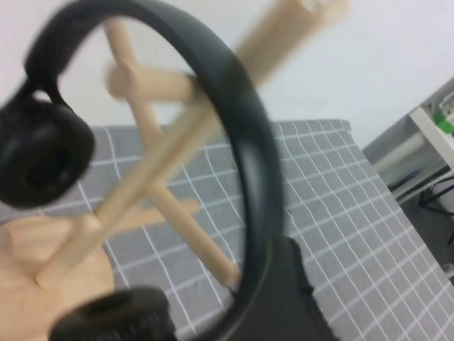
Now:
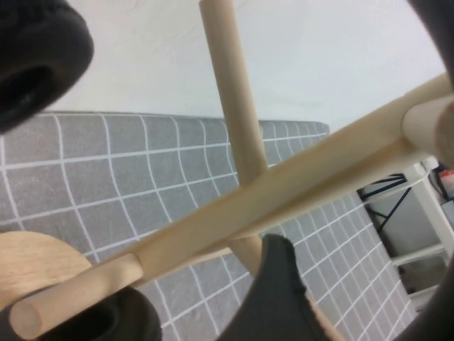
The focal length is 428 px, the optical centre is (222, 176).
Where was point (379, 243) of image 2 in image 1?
[409, 228]
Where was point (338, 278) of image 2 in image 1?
[356, 258]
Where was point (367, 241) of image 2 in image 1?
[394, 227]
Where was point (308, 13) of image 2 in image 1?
[256, 19]
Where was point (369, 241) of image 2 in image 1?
[398, 227]
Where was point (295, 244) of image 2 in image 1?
[305, 228]
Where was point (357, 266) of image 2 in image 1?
[382, 249]
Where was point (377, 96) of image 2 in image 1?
[385, 87]
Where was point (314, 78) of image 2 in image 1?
[301, 76]
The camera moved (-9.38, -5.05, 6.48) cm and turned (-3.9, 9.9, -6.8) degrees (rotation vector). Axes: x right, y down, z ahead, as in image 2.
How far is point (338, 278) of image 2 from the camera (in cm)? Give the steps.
In image 1: (356, 258)
Lens distortion: small
Without the rotation = (356, 258) rotated by (3.9, -9.9, 6.8) degrees = (269, 236)
Shift in x = 269 - 338 = -69 px
Pixels from centre = 269 - 222 = 47 px
Depth = (focal length * move right - pixels from centre * move ahead) / shift = (428 * (-9.38) - 47 * 6.48) / (-69) = (-4014.64 - 304.56) / (-69) = -4319.2 / (-69) = 62.6 cm
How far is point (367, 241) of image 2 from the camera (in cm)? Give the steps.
In image 1: (394, 227)
Lens distortion: small
Without the rotation = (394, 227) rotated by (3.9, -9.9, 6.8) degrees = (307, 210)
Shift in x = 307 - 367 = -60 px
Pixels from centre = 307 - 222 = 85 px
Depth = (focal length * move right - pixels from centre * move ahead) / shift = (428 * (-9.38) - 85 * 6.48) / (-60) = (-4014.64 - 550.8) / (-60) = -4565.44 / (-60) = 76.1 cm
